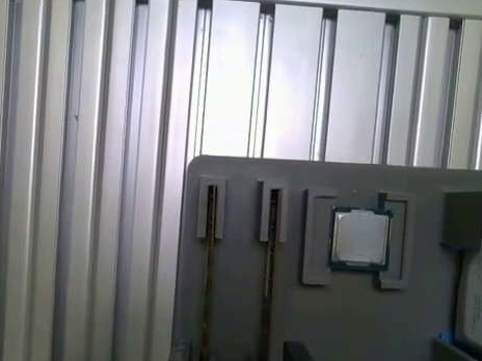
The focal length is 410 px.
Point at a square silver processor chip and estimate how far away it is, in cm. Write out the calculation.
Location: (359, 238)
Opposite edges: (358, 269), (362, 209)
Size in pixels = √((362 - 358)² + (269 - 209)²) = 60 px
True size ≈ 3.6 cm
Depth = focal length · true size / size in pixels = 410 · 3.6 / 60 = 24.6 cm
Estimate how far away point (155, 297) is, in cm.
26.4
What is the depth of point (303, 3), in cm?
25.3
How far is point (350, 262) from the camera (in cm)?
24.3
